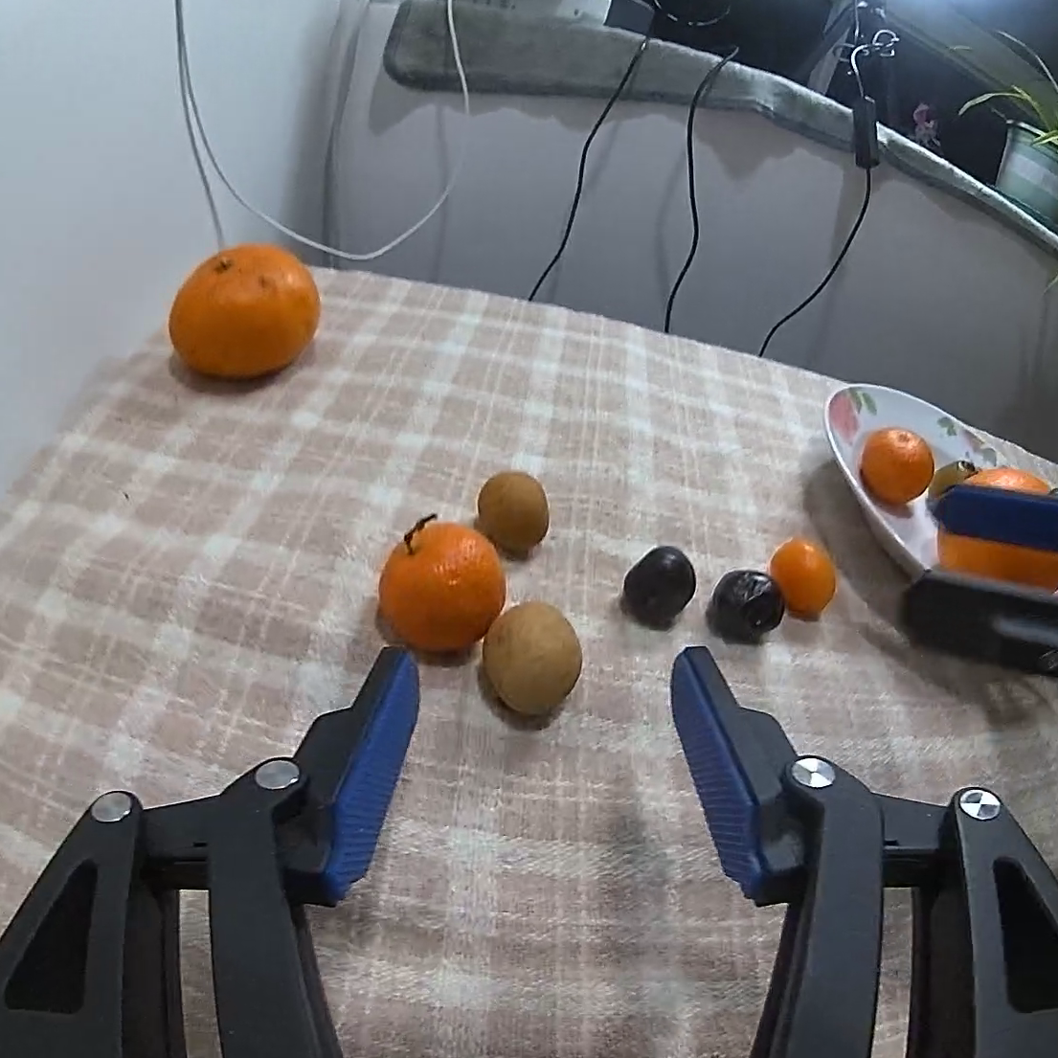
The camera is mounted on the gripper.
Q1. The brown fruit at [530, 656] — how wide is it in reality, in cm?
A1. Approximately 3cm.

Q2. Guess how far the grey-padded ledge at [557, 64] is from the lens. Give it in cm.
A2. Its depth is about 37cm.

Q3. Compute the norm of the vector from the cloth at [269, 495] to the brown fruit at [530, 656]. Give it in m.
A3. The distance is about 0.12m.

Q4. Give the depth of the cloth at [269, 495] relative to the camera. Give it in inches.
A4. Approximately 8in.

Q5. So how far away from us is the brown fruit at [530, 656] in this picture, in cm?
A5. 15cm from the camera.

